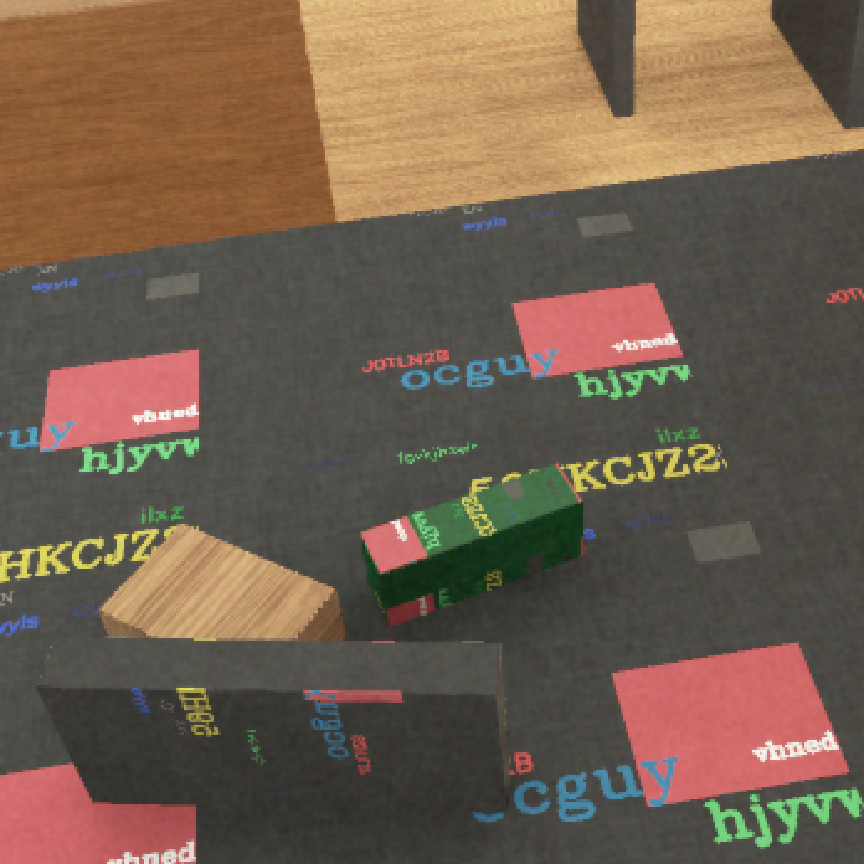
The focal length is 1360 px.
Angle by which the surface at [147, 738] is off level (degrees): 90
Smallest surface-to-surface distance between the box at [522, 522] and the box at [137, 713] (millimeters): 91
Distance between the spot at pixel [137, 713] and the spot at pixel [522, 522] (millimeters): 249
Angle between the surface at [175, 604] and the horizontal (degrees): 0
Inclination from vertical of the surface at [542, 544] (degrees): 0
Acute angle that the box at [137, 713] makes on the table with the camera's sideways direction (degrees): 6
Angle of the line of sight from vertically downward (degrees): 46
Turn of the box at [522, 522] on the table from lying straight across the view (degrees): 21
